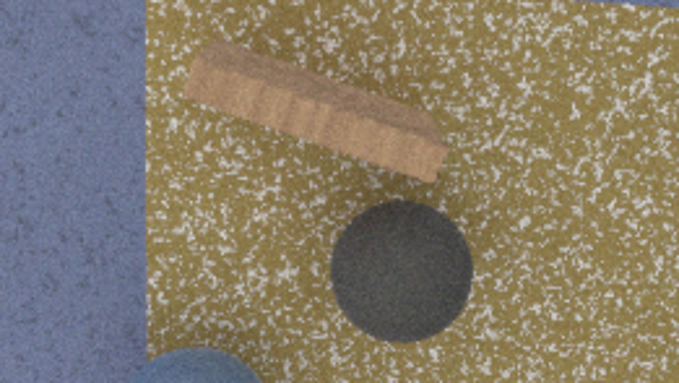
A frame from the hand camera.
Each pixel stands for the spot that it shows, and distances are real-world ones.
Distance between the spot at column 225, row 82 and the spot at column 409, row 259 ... 9 cm
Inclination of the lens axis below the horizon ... 73 degrees
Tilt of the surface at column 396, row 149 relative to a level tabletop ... 1 degree
